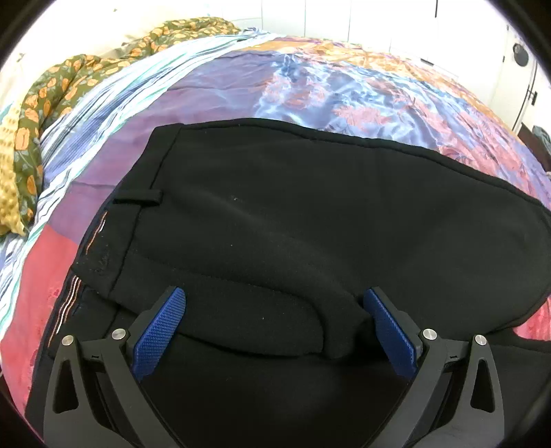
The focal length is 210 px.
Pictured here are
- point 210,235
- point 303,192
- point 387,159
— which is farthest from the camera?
point 387,159

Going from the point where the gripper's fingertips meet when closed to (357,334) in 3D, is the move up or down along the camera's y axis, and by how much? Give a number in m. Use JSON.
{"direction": "down", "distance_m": 0.021}

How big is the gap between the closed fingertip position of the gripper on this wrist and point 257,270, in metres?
0.03

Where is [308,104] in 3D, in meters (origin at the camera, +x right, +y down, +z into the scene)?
(0.046, -0.161, 0.241)

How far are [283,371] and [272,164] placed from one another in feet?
0.45

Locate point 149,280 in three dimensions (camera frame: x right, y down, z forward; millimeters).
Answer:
(-71, 30, 105)

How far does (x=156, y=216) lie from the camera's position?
0.419 feet

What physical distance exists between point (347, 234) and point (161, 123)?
0.26m

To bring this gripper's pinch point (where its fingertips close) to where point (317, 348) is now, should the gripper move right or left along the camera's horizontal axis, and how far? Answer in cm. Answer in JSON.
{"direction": "right", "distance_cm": 2.2}

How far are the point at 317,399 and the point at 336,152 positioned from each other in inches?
7.13

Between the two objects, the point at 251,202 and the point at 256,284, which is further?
the point at 251,202

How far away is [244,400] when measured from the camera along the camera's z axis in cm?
7.9

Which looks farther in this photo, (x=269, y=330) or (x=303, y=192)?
(x=303, y=192)

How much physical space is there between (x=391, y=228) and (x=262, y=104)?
212mm

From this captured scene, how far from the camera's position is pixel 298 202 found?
13.9 cm

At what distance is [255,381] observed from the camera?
8.6cm

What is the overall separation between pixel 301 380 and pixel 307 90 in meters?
0.34

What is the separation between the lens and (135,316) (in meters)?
0.10

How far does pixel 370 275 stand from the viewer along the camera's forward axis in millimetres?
116

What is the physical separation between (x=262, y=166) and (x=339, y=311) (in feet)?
0.36

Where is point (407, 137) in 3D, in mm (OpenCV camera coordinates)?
(166, -112, 207)

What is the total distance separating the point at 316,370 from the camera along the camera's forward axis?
0.294 ft

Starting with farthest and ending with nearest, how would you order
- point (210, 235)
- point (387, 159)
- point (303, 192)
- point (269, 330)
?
1. point (387, 159)
2. point (303, 192)
3. point (210, 235)
4. point (269, 330)

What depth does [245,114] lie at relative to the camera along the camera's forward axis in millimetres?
221

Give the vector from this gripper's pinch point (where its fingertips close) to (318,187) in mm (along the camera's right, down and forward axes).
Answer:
(32, -63, 15)

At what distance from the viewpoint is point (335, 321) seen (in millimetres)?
97
